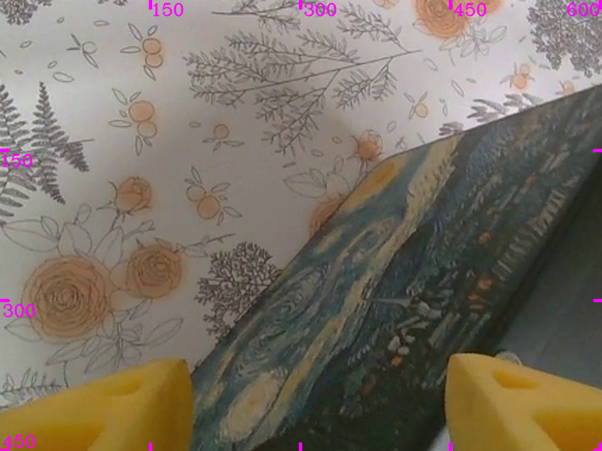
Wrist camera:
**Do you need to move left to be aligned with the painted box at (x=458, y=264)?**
No

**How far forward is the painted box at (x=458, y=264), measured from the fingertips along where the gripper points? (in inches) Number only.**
2.6

